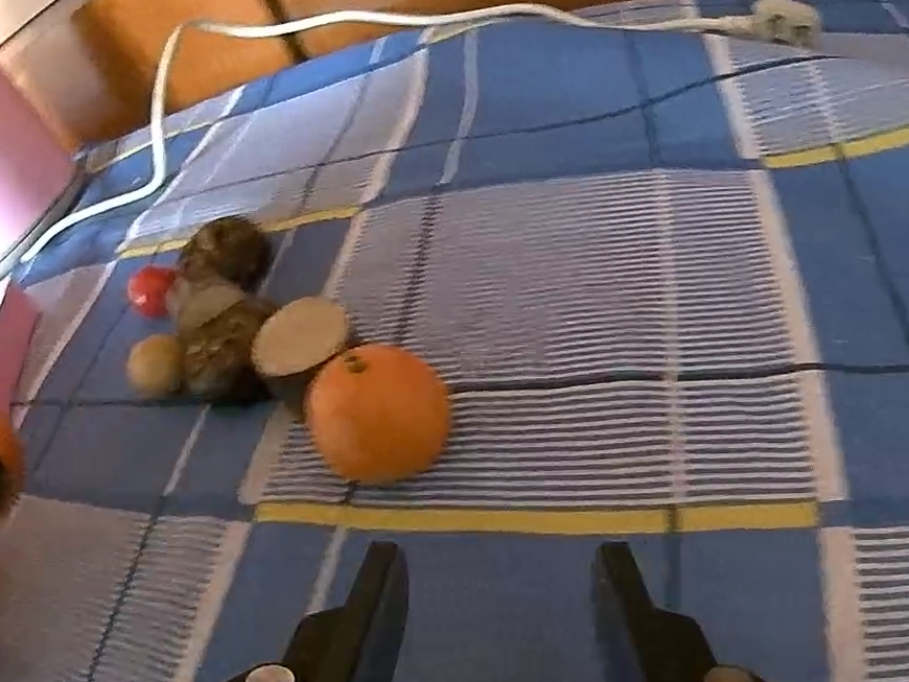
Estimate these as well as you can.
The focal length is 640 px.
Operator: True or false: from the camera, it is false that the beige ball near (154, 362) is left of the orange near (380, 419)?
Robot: false
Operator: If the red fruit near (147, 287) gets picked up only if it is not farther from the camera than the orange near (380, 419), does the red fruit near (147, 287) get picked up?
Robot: no
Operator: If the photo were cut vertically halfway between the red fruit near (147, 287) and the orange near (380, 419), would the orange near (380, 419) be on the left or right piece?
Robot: right
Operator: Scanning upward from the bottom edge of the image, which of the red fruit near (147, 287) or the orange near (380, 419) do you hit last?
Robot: the red fruit
